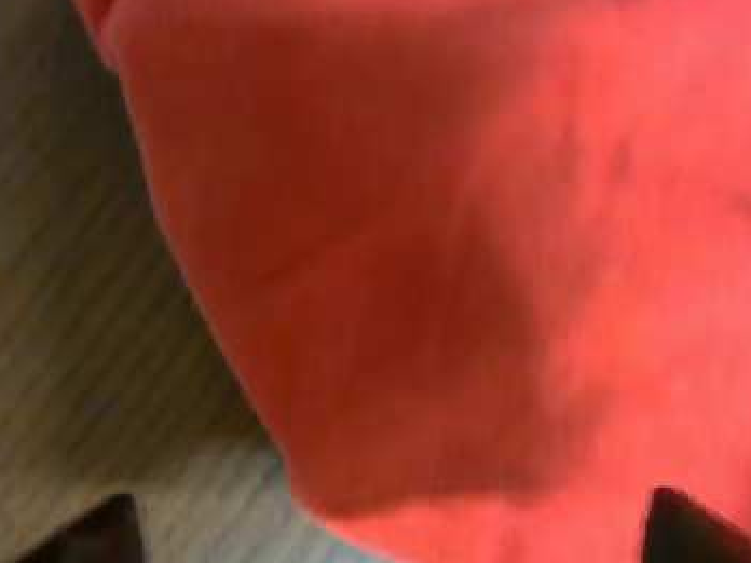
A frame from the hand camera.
How close are the fingertips to the red cloth at <618, 173>, distance-wise? (in centimetres) Number only.
7.4
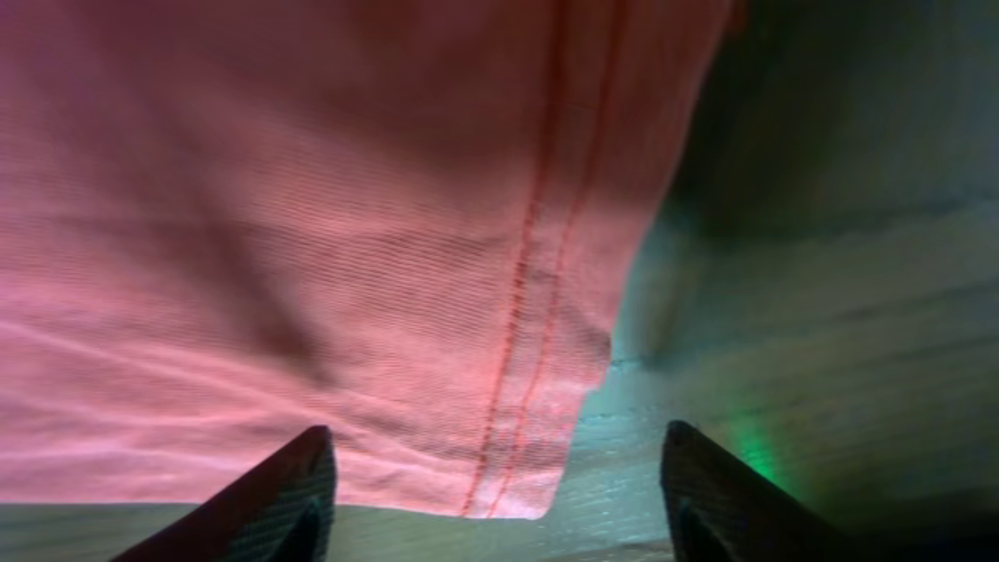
How close are the fingertips to the red cloth at <331, 186>, distance-wise? (in centimetres) Number only.
5.8
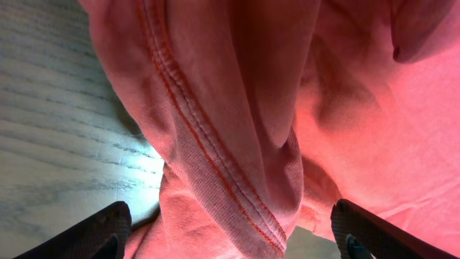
How close are the fingertips to the red cloth at <290, 96>, distance-wise? (in centimetres) Number only.
5.2
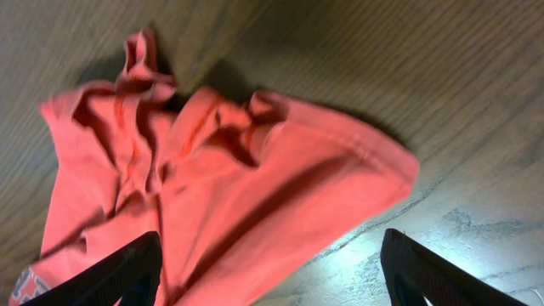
How close are the fingertips to the red cloth at <252, 181>, distance-wise? (in centimetres) Number only.
11.9
